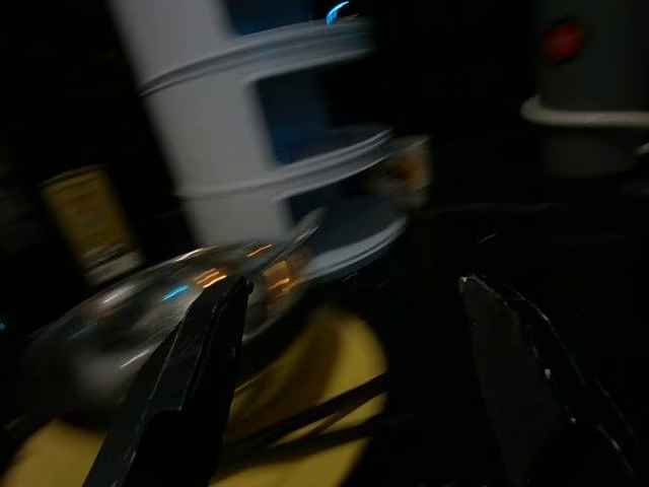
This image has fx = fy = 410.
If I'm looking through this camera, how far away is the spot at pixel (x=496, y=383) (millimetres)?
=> approx. 88 mm
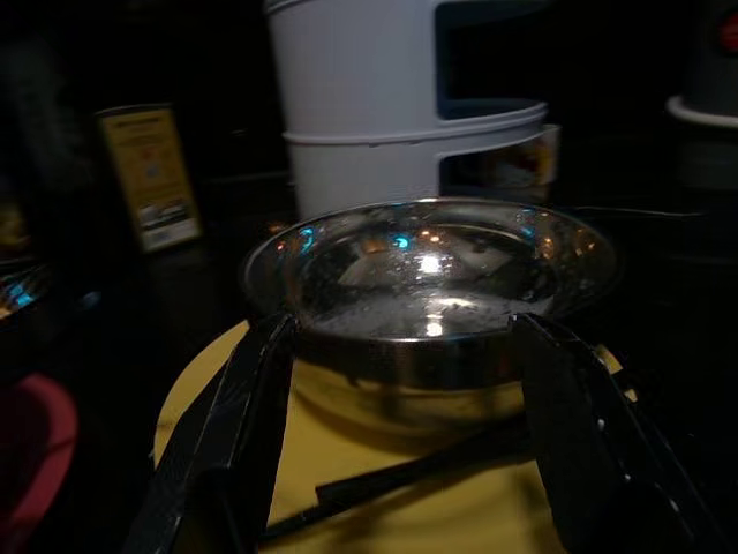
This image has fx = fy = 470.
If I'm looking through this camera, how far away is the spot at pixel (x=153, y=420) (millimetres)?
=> approx. 242 mm
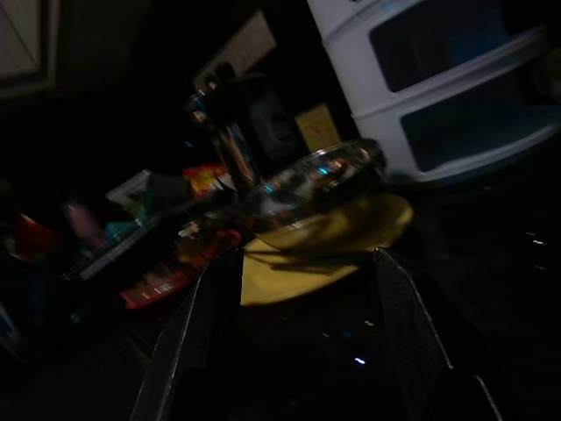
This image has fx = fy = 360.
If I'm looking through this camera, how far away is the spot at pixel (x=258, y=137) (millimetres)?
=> approx. 670 mm
